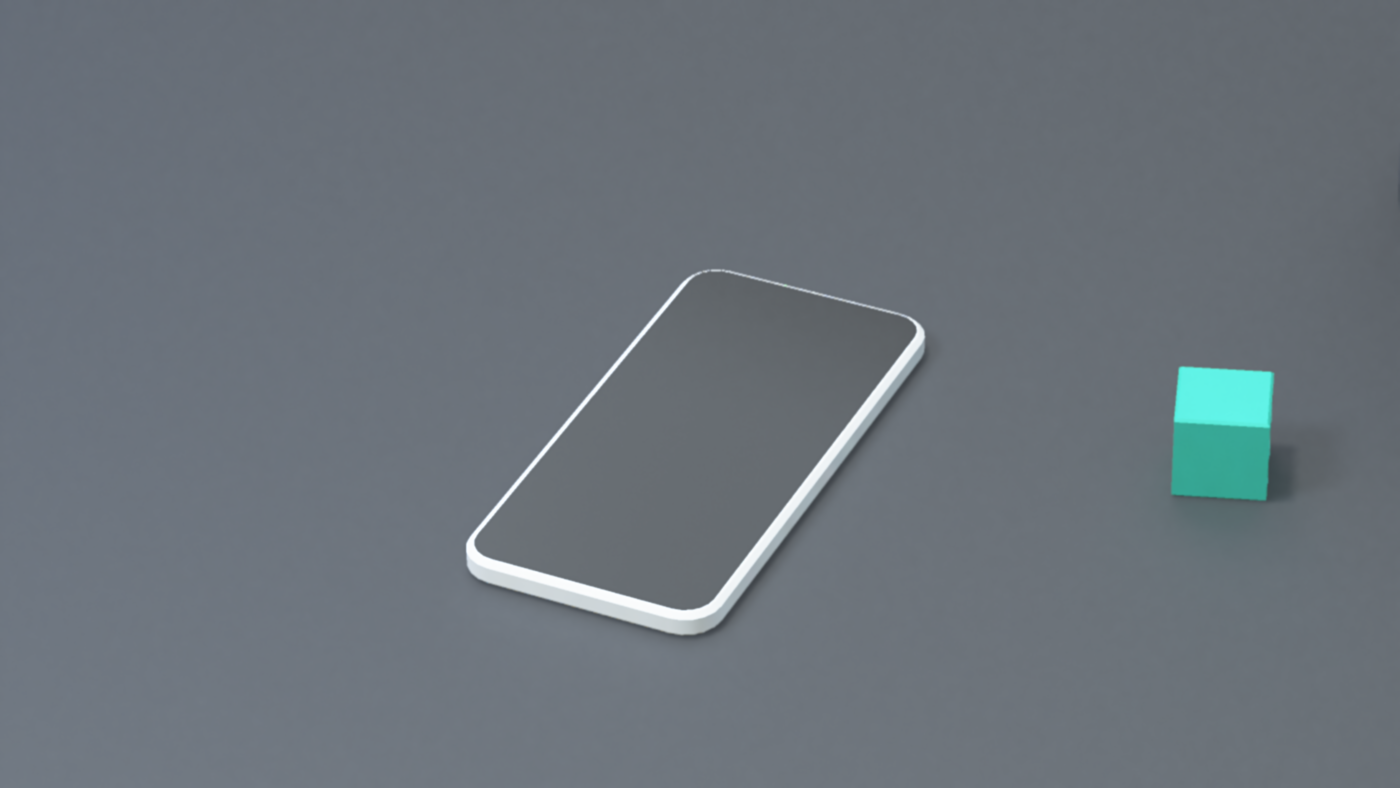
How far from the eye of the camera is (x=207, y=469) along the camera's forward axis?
1.599 m

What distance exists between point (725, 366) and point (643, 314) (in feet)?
0.153

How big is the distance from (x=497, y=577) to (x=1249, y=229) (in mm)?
282

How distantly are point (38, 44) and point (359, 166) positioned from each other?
0.129 metres

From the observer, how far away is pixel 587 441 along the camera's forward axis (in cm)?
159.4

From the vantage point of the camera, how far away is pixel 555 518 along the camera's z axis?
1564mm

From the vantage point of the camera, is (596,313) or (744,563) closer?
(744,563)

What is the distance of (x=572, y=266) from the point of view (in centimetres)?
168.1

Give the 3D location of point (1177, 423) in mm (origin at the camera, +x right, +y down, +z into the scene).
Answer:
(133, 8, 1567)

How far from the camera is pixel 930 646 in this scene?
1.527m

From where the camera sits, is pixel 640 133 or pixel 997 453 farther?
pixel 640 133

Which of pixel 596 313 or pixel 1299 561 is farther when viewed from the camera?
pixel 596 313

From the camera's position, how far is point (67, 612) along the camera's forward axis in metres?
1.545

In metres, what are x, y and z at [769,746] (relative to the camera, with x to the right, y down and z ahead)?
(0.018, 0.094, 1.493)

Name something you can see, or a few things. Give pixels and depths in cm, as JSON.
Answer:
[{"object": "cube", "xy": [1222, 433], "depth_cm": 156.7}]

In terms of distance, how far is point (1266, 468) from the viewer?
1572 mm

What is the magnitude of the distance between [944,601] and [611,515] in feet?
0.318

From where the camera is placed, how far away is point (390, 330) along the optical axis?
1.655 meters
